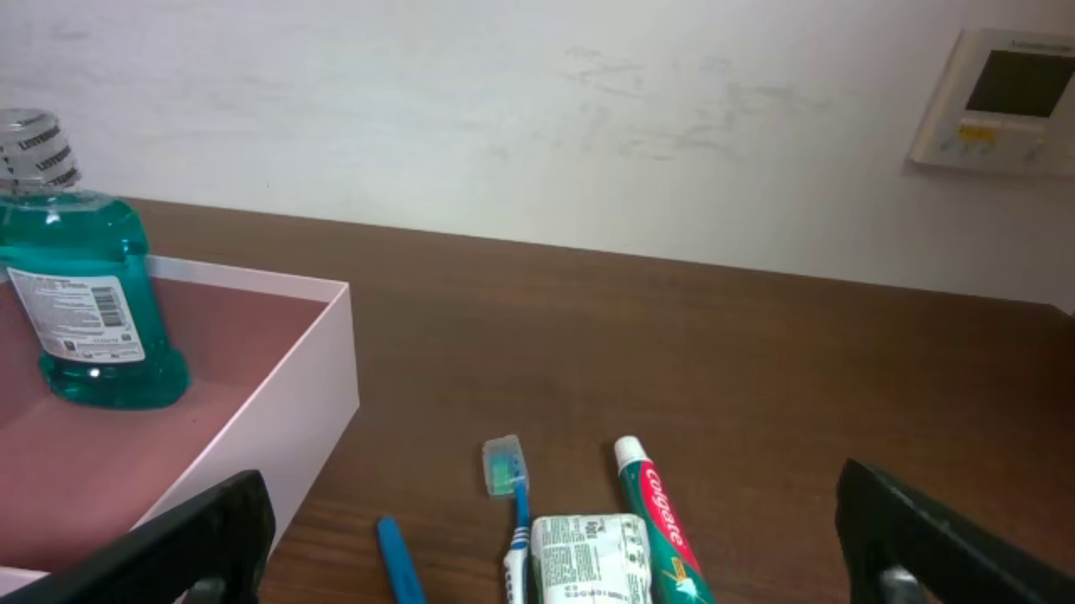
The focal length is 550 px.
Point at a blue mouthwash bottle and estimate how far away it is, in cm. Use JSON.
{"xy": [73, 235], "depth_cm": 27.6}
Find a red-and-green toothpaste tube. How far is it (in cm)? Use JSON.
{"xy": [677, 572], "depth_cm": 25.5}
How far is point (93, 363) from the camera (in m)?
0.315
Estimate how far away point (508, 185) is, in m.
0.598
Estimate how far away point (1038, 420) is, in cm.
42.3
